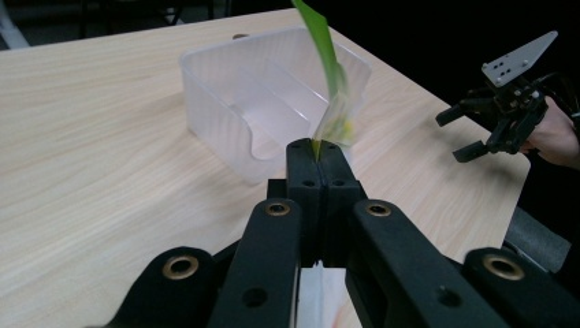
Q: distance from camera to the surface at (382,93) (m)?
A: about 0.555 m
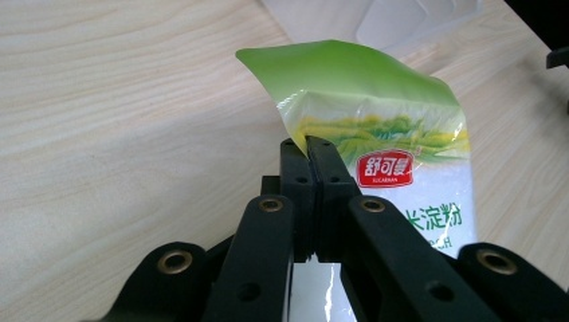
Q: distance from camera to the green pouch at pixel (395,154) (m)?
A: about 0.131 m
